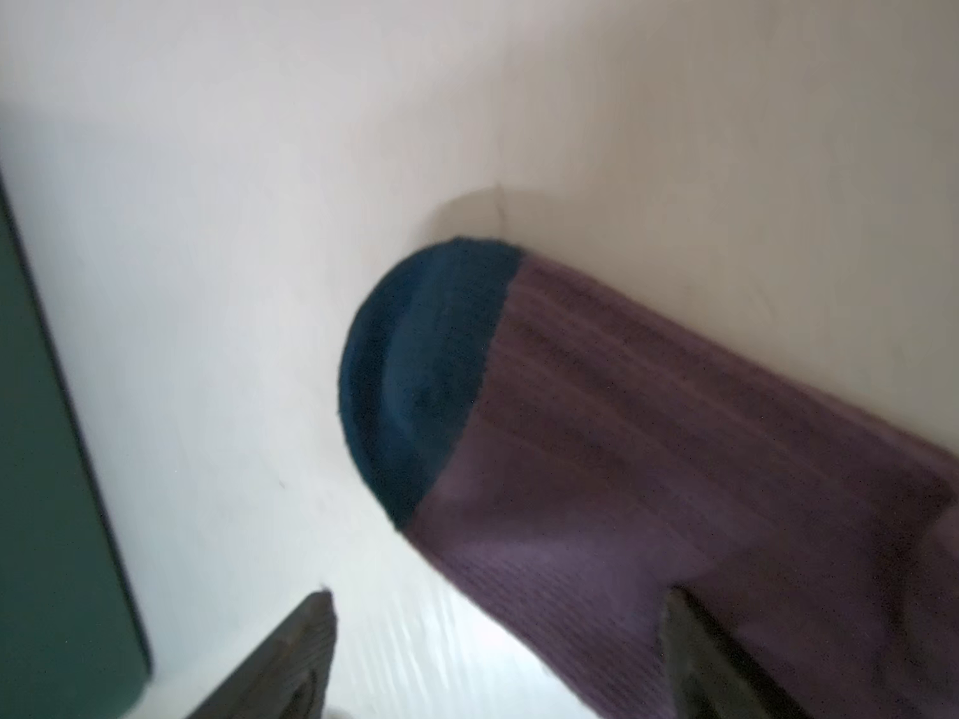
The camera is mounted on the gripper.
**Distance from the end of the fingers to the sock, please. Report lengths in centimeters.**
3.9

